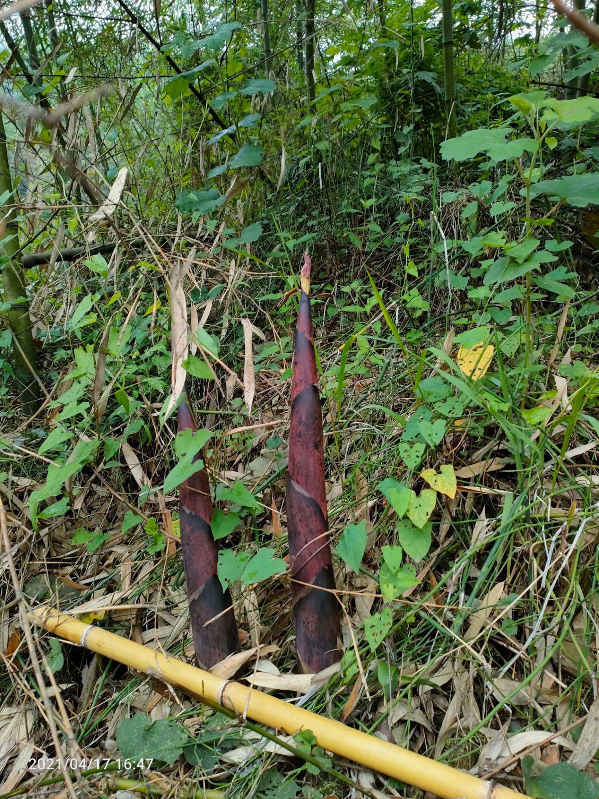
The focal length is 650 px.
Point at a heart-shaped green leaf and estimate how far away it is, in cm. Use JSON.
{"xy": [353, 545], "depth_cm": 69.6}
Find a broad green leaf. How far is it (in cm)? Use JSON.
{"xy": [486, 145], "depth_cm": 81.5}
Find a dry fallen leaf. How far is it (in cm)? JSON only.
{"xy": [177, 337], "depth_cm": 75.8}
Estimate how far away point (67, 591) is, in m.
0.97
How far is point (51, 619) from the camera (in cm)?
84.6
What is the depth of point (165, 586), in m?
0.92
